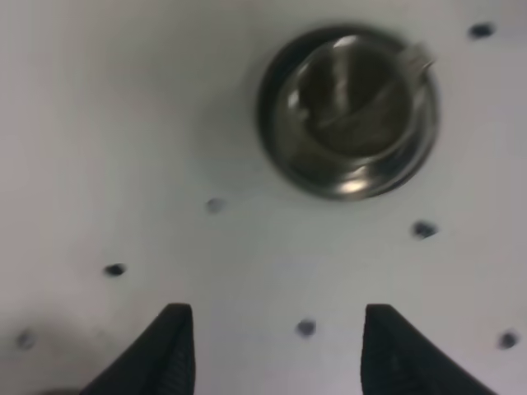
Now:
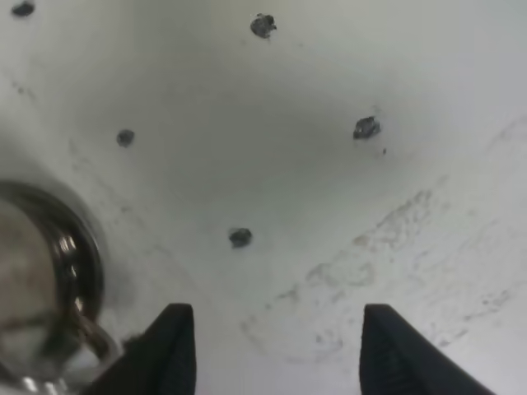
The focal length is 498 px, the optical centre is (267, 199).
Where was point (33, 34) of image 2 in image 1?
[120, 296]
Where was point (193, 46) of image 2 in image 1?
[252, 335]
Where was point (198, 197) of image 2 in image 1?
out of view
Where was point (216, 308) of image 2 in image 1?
out of view
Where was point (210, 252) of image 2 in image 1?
out of view
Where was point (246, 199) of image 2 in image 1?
out of view
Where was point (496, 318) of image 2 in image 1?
out of view
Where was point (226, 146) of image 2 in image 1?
out of view
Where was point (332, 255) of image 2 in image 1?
out of view
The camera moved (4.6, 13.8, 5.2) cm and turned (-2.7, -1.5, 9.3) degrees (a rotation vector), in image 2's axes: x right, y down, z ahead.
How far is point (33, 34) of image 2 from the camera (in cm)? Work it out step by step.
Match in image 1: (120, 296)
Lens distortion: small
With the camera's turn undone = (120, 296) rotated by (2.7, 1.5, -9.3) degrees = (151, 292)
Disparity in y = 292 - 34 = 258 px
Pixels from centre = 292 - 199 = 93 px
Depth = (focal length * move down - pixels from centre * move ahead) / disparity = (498 * 13.8 - 93 * 5.2) / 258 = (6872.4 - 483.6) / 258 = 6388.8 / 258 = 24.8 cm
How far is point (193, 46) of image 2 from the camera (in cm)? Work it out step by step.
Match in image 1: (252, 335)
Lens distortion: small
With the camera's turn undone = (252, 335) rotated by (2.7, 1.5, -9.3) degrees = (285, 310)
Disparity in y = 310 - 46 = 264 px
Pixels from centre = 310 - 199 = 111 px
Depth = (focal length * move down - pixels from centre * move ahead) / disparity = (498 * 13.8 - 111 * 5.2) / 264 = (6872.4 - 577.2) / 264 = 6295.2 / 264 = 23.8 cm
